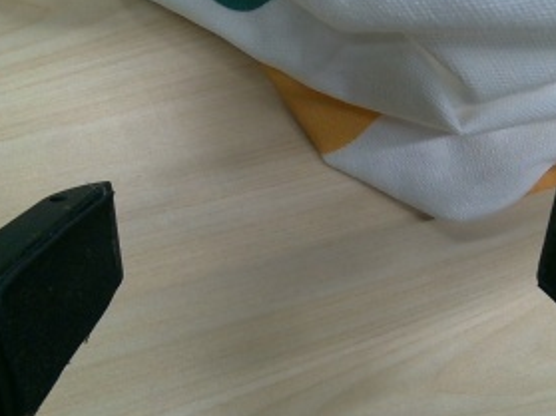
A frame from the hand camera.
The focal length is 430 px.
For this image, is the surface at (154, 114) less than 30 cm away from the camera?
Yes
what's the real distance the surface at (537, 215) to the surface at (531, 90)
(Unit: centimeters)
6.9 cm
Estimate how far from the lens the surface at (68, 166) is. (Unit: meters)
0.155 m
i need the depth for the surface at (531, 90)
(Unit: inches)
3.9 in
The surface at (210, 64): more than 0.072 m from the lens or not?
Yes
